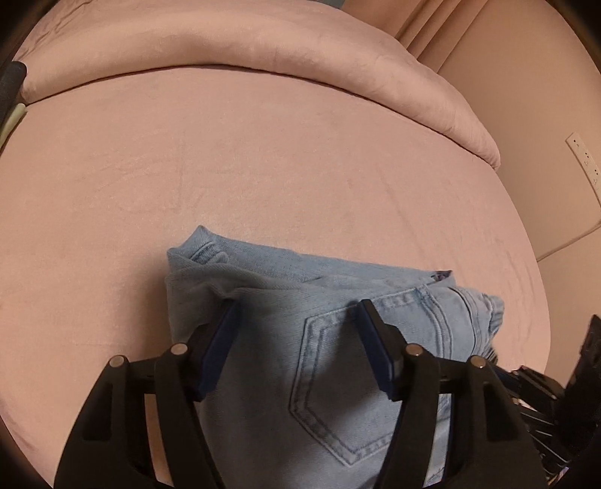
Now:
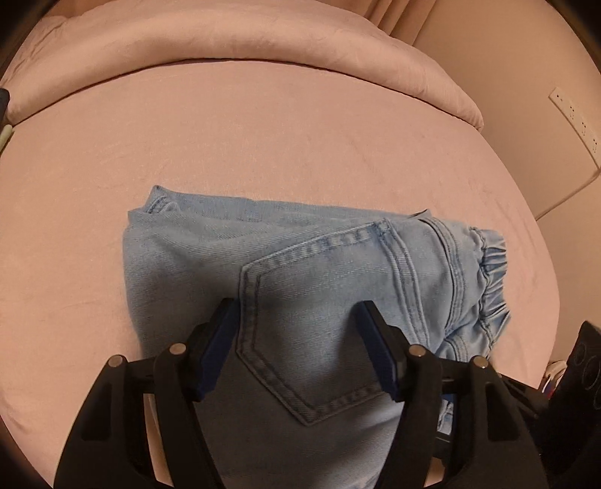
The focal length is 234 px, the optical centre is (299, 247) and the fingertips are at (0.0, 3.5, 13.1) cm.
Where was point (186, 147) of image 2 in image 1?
[224, 177]
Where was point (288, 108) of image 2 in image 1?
[329, 143]
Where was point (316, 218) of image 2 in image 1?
[358, 280]
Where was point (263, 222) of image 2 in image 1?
[310, 283]
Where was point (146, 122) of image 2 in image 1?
[178, 136]
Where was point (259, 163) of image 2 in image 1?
[302, 208]
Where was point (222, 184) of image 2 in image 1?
[264, 230]
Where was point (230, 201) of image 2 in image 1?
[275, 253]
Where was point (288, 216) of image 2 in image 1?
[334, 278]
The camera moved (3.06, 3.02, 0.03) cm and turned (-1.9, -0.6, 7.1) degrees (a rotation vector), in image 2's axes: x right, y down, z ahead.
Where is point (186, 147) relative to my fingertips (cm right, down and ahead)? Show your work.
Same point in image 1: (224, 177)
Lens distortion: too large to triangulate
Depth ≈ 15.7 cm
Right of the camera ≈ -8.9 cm
Down from the camera ≈ -7.9 cm
Offset = (right, down, depth) - fingertips = (-8.9, -7.9, 15.7) - (0.0, 3.5, 13.1) = (-8.9, -11.4, 2.6) cm
Between the fingers? no
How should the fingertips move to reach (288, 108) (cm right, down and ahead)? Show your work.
Same point in image 1: (329, 143)
Lens distortion: too large to triangulate
Depth ≈ 20.8 cm
Right of the camera ≈ -1.2 cm
Down from the camera ≈ -14.1 cm
Offset = (right, down, depth) - fingertips = (-1.2, -14.1, 20.8) - (0.0, 3.5, 13.1) = (-1.2, -17.6, 7.7) cm
Between the fingers? no
